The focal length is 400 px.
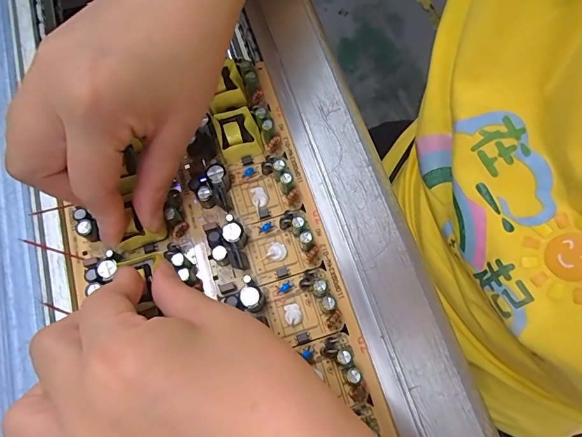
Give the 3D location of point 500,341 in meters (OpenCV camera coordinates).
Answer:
(0.169, 0.099, 0.322)

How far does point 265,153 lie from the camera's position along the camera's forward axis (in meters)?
0.258

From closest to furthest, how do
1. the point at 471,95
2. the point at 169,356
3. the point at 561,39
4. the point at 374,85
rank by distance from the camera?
the point at 169,356 < the point at 561,39 < the point at 471,95 < the point at 374,85

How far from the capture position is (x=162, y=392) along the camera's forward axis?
130 mm

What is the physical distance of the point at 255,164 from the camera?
256 mm

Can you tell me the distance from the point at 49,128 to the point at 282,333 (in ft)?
0.495

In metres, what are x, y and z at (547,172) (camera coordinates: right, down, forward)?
(0.155, -0.028, 0.242)

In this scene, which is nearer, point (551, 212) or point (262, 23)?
point (551, 212)

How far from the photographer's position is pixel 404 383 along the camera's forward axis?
0.207 meters

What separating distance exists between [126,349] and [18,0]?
0.301 m

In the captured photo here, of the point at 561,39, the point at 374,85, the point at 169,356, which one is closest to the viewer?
the point at 169,356

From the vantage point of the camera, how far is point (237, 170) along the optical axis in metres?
0.255

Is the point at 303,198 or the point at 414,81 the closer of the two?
the point at 303,198

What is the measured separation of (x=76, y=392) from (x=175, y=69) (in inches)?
5.21

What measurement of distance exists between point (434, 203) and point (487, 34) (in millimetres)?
124

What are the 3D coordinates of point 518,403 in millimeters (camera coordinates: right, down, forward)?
(210, 171, 369)

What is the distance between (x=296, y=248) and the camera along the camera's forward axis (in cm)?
23.8

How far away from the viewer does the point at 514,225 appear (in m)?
0.247

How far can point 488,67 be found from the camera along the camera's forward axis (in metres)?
0.244

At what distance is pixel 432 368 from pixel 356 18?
4.302 ft

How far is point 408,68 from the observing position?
1.189 m

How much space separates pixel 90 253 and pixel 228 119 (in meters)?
0.116

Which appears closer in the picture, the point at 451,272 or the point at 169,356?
the point at 169,356
